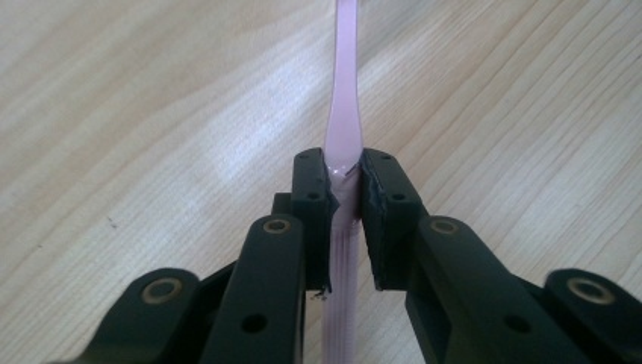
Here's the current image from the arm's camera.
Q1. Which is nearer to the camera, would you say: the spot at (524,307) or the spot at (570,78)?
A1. spot at (524,307)

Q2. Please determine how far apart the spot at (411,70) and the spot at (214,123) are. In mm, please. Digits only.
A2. 111

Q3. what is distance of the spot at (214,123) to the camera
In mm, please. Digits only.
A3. 173

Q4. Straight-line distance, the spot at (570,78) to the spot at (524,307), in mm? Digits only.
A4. 193

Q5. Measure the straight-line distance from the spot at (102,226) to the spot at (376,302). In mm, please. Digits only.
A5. 148

